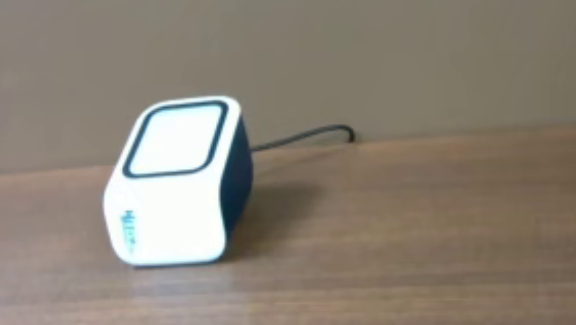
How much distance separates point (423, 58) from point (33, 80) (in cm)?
38.9

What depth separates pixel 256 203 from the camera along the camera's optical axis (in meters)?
0.579

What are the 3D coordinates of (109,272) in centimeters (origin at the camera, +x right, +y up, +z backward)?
(-13.1, -8.3, -52.8)

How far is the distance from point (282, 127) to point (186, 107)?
0.426 feet

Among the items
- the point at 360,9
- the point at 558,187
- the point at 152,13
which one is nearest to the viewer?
the point at 558,187

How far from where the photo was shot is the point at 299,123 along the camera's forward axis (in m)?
0.660

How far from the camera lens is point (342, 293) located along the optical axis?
0.435m

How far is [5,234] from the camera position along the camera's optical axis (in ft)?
2.064

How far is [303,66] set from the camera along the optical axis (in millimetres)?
632

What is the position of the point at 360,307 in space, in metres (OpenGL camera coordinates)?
(0.047, -0.091, -0.417)

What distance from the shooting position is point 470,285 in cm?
41.2

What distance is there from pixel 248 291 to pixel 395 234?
11.3 centimetres

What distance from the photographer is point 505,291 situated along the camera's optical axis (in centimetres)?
39.8

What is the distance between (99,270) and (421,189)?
25.8cm

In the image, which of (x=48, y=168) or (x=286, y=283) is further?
(x=48, y=168)

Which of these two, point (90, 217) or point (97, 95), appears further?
point (97, 95)

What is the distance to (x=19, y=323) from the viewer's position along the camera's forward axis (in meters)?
0.491

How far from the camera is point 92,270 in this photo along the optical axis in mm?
534

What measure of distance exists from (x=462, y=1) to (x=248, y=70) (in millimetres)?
213

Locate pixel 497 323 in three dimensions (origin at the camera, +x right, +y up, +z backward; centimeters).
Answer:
(12.2, -9.4, -37.3)

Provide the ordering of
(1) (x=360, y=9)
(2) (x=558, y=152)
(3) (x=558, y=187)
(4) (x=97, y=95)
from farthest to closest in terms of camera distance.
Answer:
1. (4) (x=97, y=95)
2. (1) (x=360, y=9)
3. (2) (x=558, y=152)
4. (3) (x=558, y=187)

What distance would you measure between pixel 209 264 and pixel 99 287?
8.1cm

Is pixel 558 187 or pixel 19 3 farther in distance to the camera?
pixel 19 3
